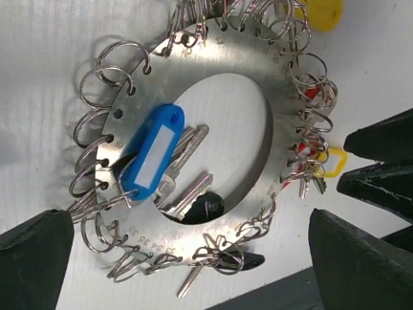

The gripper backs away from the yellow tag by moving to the left.
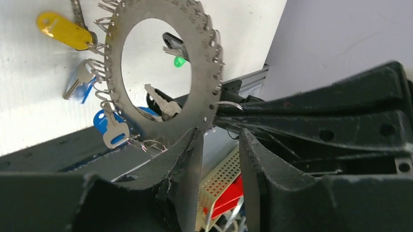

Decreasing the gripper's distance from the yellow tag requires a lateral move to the left.
